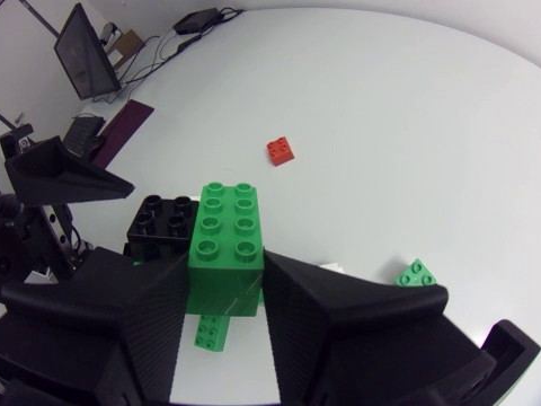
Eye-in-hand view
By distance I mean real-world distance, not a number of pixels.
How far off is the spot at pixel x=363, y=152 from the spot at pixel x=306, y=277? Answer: around 29.8 centimetres
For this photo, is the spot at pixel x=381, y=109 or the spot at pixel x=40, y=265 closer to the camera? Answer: the spot at pixel x=40, y=265
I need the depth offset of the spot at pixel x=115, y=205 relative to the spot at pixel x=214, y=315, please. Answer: around 38.0 centimetres
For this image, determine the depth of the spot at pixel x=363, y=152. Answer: around 33.1 centimetres
